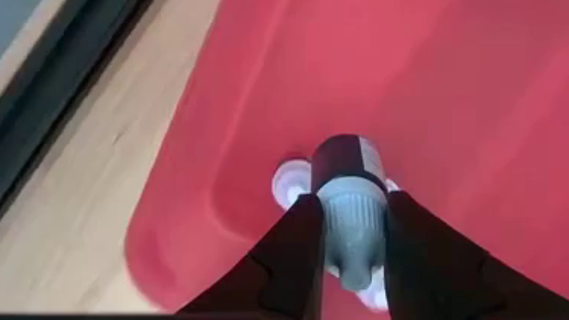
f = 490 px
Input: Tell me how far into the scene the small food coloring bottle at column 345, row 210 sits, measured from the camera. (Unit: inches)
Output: The depth is 3.9 inches.
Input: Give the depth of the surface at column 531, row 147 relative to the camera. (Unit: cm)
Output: Roughly 20.2 centimeters.
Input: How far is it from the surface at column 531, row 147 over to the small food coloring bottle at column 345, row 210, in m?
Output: I get 0.139 meters.
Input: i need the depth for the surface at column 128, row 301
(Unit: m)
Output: It's about 0.216 meters away.
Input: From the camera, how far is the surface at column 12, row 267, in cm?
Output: The depth is 21.7 centimeters.
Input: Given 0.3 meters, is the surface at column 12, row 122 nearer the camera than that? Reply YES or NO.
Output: YES
